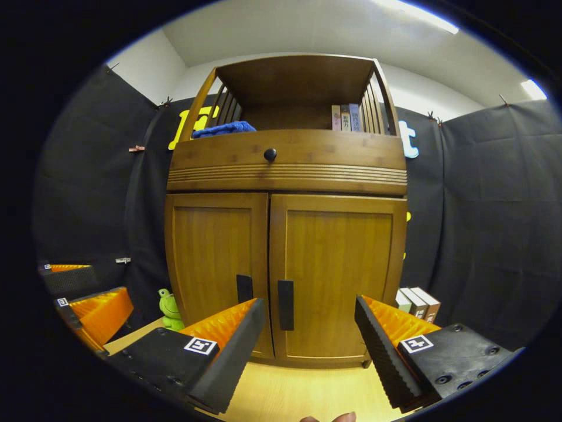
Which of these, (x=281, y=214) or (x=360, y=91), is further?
(x=360, y=91)

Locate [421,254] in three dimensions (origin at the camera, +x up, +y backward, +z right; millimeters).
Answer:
(-301, -884, 852)

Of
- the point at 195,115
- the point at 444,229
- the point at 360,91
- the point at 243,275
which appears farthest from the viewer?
the point at 444,229

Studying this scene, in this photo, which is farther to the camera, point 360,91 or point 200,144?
point 360,91

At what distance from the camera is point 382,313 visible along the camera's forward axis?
96mm

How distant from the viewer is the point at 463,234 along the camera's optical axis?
0.686m

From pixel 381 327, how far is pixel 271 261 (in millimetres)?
290

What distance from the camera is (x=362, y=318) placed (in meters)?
0.109

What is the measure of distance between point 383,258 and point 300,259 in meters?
0.168

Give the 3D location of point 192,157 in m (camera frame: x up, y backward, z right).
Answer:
(0.138, -0.389, -0.211)

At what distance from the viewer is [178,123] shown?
80.9 centimetres

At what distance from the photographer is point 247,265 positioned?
0.365 m

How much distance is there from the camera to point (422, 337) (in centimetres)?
5.1

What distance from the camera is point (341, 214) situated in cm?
34.0

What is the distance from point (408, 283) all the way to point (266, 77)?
1.453 m

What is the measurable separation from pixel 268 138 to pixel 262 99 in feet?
1.828

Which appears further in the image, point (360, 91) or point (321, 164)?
point (360, 91)

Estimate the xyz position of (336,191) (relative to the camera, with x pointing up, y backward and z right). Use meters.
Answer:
(0.042, -0.350, 0.107)

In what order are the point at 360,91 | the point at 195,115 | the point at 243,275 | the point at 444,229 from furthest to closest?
1. the point at 444,229
2. the point at 360,91
3. the point at 195,115
4. the point at 243,275

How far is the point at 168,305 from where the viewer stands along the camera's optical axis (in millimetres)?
465

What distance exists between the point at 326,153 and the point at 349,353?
1.824ft

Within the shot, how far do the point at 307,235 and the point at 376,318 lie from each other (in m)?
0.259

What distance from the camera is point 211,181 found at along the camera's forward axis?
0.375m
